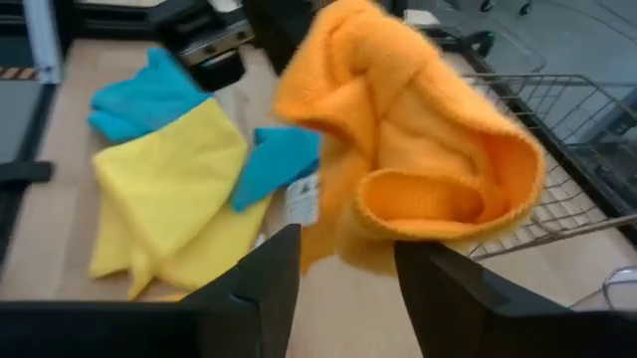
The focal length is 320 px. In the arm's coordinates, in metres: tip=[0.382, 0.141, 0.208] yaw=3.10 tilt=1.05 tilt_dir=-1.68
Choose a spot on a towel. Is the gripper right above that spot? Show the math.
Towel: pixel (418, 169)
Where the gripper would land: (352, 235)
Offset right in the picture ≈ 0.017 m
Offset up in the picture ≈ 0.012 m
Picture right, in the arm's axes = (cos(yaw), sin(yaw)) = (cos(3.10), sin(3.10)) = (-0.999, 0.042)
Picture up, in the arm's axes = (-sin(yaw), cos(yaw)) = (-0.042, -0.999)
Move = offset right × picture right + offset up × picture up = 0.017 × (-0.999, 0.042) + 0.012 × (-0.042, -0.999) = (-0.017, -0.011) m
New position = tip + move = (0.382, 0.141) + (-0.017, -0.011) = (0.365, 0.130) m
Distance to move = √((-0.017)² + (-0.011)²) = 0.02025 m
Lined up (within 0.02 m)? 0.02025 ≥ 0.02, so no
